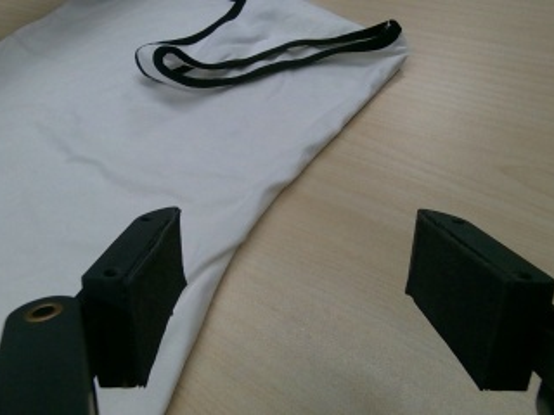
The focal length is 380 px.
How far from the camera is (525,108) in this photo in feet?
0.76

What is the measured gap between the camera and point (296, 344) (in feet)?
0.50

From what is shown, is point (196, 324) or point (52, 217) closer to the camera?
point (196, 324)

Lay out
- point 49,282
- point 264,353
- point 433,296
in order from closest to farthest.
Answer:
1. point 433,296
2. point 264,353
3. point 49,282

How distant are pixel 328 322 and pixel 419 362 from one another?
0.123 feet

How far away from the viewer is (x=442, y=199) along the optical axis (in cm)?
19.3

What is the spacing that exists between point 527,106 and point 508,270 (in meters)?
0.21

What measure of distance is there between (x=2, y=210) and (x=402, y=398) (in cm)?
22.5

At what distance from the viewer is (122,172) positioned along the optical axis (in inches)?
8.64

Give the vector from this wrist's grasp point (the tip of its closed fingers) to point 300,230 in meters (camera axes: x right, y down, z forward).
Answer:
(0.008, 0.005, 0.075)

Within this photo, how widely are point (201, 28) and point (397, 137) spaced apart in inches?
8.01

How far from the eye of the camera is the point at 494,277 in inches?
2.80

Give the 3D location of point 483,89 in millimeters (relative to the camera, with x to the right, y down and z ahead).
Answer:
(133, -76, 246)

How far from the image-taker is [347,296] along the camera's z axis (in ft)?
0.54

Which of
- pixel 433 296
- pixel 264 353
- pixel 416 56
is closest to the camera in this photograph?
pixel 433 296

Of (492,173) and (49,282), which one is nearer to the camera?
(49,282)

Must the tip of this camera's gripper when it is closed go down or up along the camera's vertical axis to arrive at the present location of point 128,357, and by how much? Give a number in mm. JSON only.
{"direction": "down", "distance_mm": 21}

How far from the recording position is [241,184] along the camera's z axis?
0.679 feet

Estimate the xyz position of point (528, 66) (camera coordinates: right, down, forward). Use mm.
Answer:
(169, -95, 258)

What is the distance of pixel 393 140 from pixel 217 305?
0.14 m

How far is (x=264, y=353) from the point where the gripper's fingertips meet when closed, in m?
0.07

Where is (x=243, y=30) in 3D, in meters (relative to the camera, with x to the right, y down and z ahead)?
(-0.028, -0.149, 0.313)

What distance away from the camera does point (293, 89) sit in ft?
0.85

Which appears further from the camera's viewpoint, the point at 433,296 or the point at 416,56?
the point at 416,56

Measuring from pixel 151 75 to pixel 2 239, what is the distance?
15.6cm

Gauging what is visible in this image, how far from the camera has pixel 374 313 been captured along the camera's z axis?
159mm

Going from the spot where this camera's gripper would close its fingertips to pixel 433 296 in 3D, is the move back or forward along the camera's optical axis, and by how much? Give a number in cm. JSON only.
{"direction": "back", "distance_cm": 2.2}
